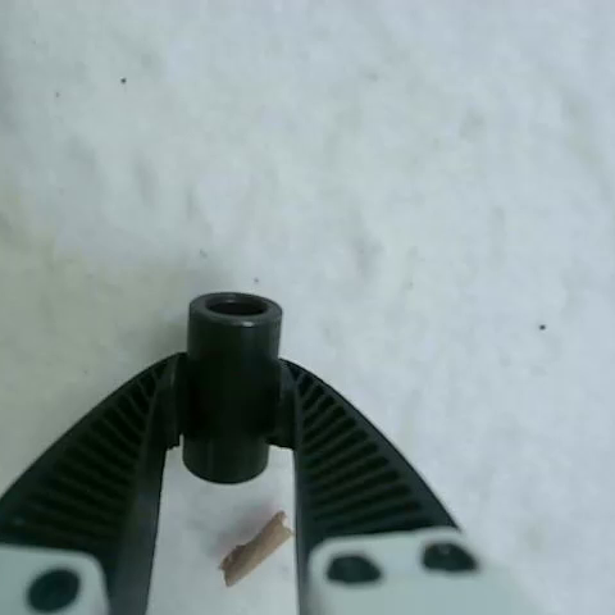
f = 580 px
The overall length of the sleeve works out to 1.6 in.
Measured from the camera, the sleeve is 4.3 in away.
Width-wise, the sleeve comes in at 0.7 in.
